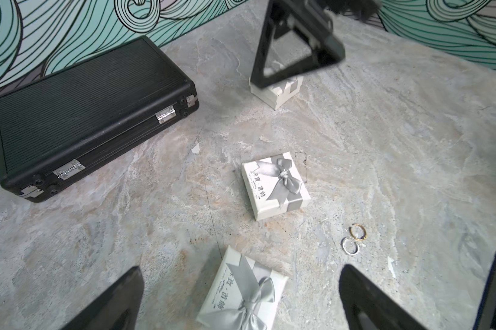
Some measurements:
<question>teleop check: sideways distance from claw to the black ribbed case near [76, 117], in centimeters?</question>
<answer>left 26.0 cm</answer>
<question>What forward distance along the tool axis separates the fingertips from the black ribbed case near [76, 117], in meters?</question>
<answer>approx. 0.250 m</answer>
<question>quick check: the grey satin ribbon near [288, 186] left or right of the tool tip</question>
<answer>right</answer>
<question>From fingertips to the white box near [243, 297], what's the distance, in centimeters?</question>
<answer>approx. 14.1 cm</answer>
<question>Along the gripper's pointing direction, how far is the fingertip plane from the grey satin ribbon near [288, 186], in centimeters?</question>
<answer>approx. 16.0 cm</answer>
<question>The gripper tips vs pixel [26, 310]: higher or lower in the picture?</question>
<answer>higher</answer>
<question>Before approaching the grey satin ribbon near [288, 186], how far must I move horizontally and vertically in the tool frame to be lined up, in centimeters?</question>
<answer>right 6.2 cm and down 6.8 cm</answer>
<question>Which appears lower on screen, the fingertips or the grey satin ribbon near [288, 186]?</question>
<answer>the fingertips</answer>
